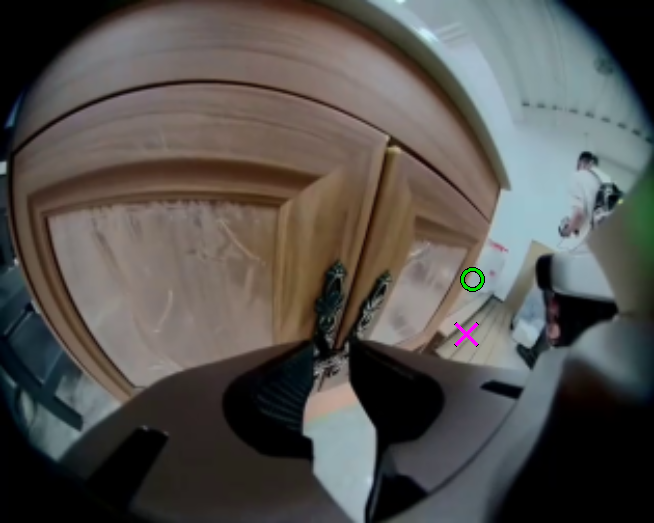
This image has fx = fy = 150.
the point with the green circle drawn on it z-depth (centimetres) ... 132
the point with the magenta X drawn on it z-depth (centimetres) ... 75
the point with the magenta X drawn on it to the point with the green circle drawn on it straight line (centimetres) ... 93
